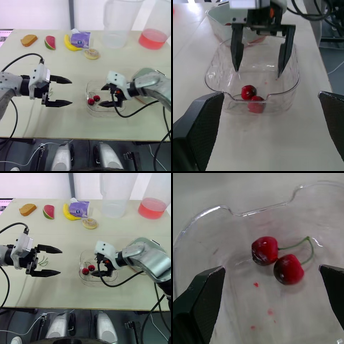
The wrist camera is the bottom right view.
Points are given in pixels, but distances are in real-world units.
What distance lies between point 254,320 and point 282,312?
30 mm

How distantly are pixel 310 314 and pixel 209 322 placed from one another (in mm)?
111

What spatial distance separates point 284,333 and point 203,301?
0.359 ft

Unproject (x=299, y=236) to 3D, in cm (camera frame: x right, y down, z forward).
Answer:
(4.8, -2.5, 16.5)

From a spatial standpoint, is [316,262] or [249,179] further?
[249,179]

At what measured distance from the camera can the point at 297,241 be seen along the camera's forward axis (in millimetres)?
164

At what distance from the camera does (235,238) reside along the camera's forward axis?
0.572ft

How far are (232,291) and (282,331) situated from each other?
68mm

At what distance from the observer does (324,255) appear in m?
0.156

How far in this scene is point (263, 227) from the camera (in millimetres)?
175

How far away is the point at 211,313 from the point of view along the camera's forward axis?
2.85 inches

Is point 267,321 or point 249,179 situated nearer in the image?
point 267,321

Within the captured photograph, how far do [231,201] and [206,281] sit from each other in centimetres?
14.8

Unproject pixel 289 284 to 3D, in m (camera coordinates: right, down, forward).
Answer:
(0.032, 0.027, 0.142)

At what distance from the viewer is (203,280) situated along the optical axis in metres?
0.070

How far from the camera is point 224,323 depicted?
0.149 metres

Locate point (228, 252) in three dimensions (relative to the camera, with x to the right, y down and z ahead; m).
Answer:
(-0.037, -0.007, 0.170)

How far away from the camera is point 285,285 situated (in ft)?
0.472

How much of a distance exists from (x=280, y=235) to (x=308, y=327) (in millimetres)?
105

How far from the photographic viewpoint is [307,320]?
0.467 feet
